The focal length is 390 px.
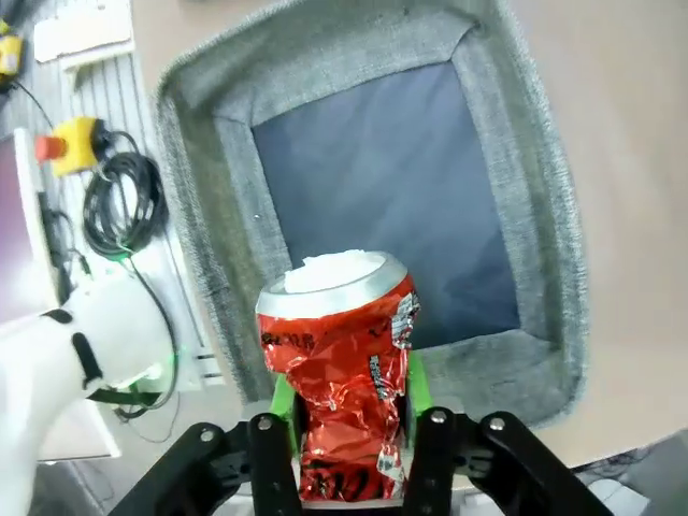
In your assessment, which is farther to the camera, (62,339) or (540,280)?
(62,339)

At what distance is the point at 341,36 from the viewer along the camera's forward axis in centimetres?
24.1

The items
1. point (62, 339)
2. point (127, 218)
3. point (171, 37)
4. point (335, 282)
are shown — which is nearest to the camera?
point (335, 282)

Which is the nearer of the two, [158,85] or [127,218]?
[158,85]

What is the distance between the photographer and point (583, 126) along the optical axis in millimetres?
233

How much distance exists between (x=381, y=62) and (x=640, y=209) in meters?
0.22

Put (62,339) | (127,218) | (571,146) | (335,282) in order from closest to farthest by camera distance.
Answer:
1. (335,282)
2. (571,146)
3. (62,339)
4. (127,218)

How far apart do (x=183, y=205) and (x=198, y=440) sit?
0.17m

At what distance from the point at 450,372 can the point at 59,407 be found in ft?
1.37

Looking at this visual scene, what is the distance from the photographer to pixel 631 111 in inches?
8.63

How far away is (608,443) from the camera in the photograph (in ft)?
0.91

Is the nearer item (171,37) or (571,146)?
(571,146)

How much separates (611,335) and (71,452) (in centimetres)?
85.4

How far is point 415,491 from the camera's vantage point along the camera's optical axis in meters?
0.08

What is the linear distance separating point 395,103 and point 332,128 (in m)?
0.05

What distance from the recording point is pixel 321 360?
113 millimetres

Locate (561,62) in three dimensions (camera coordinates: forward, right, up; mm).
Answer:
(225, 159, 148)

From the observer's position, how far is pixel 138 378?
0.47 meters

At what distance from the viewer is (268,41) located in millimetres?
222

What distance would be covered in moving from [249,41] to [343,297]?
19.1 centimetres

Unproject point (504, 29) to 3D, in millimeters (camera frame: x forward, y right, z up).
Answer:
(170, 86, 127)

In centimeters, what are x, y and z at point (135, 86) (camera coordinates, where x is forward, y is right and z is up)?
(45.6, -29.6, 25.5)

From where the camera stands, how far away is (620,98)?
21.9cm
